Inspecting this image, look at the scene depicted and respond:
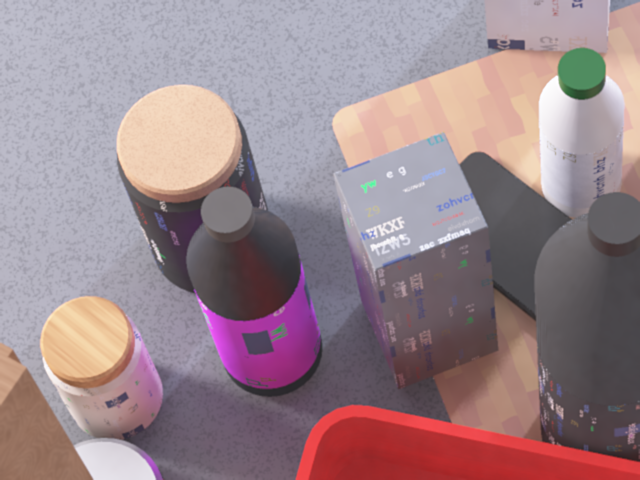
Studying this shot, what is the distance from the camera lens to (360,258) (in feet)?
4.394

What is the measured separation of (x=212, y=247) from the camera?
4.247 ft

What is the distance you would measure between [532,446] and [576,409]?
60mm

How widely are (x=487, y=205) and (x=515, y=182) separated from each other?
26 mm

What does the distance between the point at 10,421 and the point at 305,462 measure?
55.8 centimetres

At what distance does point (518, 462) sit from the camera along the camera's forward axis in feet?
4.426

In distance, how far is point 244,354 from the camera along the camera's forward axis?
4.542 feet

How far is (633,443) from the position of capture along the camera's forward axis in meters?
1.315

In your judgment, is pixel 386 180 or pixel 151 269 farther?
pixel 151 269

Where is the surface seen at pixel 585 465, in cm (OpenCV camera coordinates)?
(16.1, 13.7, 132.2)

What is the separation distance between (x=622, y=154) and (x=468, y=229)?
209 millimetres

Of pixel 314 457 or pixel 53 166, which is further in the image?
pixel 53 166

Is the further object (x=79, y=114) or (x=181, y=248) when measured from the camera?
(x=79, y=114)

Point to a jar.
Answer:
(181, 167)

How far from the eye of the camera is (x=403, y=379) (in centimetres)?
142.7

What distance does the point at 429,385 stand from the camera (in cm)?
143.9

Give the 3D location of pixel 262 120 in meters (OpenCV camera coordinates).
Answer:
(-0.041, -0.084, 1.539)

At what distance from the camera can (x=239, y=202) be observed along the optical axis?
127.3 centimetres
